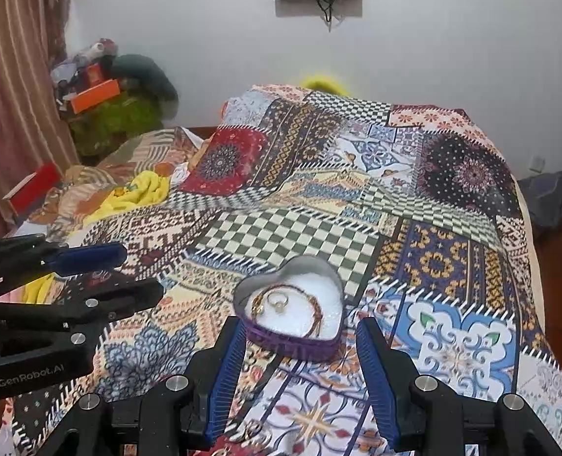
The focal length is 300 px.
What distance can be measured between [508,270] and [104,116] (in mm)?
1772

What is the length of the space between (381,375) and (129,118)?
1.820m

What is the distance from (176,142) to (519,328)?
3.826ft

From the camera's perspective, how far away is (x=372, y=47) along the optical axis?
1199mm

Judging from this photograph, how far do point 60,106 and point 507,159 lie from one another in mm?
2576

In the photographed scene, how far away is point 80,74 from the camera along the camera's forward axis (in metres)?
1.256

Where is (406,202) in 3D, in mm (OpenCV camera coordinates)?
(224, -49, 511)

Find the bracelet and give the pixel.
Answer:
[314, 314]

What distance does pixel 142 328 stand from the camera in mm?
275

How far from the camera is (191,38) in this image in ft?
4.676

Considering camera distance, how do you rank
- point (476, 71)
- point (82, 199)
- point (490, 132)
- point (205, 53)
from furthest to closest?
point (205, 53) > point (490, 132) > point (476, 71) > point (82, 199)

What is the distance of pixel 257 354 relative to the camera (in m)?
0.243

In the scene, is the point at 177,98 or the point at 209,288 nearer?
the point at 209,288

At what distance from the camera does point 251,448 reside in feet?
0.563

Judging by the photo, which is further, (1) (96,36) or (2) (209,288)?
(1) (96,36)

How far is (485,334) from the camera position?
0.236 metres

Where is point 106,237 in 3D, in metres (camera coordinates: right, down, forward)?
(-0.271, 0.010, 0.416)

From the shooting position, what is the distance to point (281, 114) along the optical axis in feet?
2.370
